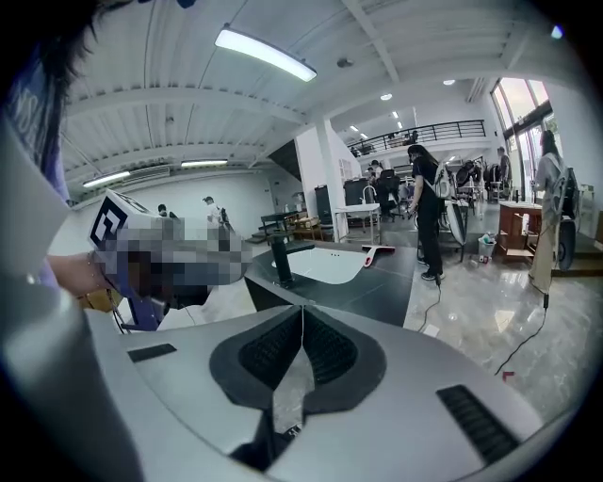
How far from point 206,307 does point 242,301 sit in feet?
1.787

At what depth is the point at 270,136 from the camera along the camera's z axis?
319.8cm

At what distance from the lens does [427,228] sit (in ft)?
4.297

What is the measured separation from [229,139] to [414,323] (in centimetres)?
445.8

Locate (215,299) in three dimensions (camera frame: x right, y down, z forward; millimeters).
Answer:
(-1252, 895, 1748)

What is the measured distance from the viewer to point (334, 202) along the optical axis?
104.46 inches

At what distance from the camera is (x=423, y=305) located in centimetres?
100.0

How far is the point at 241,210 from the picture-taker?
16.021 feet

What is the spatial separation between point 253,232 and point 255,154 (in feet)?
9.000

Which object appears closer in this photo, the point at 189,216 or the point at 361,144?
the point at 189,216

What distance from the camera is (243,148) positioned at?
3.315 meters

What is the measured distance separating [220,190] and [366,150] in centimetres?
770.3

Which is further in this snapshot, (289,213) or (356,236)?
(289,213)

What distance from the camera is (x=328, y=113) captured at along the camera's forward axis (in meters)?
2.146

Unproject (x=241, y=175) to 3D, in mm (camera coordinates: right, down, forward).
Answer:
(-2239, -2243, 4720)

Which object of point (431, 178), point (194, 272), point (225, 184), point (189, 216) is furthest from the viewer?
point (225, 184)

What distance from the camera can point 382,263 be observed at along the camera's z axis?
0.509 meters

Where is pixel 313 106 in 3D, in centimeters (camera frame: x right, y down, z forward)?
(19.6, -256.1, 221.9)

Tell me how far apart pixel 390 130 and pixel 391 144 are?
1.106m

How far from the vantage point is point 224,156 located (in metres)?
3.423

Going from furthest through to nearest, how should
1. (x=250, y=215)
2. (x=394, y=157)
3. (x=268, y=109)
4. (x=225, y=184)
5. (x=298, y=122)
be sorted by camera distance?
(x=394, y=157)
(x=250, y=215)
(x=225, y=184)
(x=298, y=122)
(x=268, y=109)

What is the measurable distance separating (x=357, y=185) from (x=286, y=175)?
138.72 inches

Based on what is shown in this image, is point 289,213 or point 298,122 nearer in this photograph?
point 298,122
